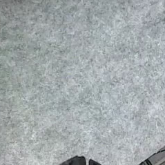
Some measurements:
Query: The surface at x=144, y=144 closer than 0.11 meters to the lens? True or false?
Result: False.
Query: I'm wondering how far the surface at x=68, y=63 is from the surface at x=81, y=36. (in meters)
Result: Roughly 0.024 meters.
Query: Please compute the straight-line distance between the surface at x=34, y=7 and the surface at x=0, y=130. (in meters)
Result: Roughly 0.099 meters.
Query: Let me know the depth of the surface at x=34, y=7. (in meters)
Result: Roughly 0.248 meters.
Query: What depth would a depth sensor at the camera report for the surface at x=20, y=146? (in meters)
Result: Roughly 0.255 meters.
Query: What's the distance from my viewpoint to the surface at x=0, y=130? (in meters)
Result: Roughly 0.251 meters.
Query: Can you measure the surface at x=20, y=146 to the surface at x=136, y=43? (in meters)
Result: Roughly 0.129 meters.
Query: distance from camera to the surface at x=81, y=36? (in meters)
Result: Roughly 0.257 meters.
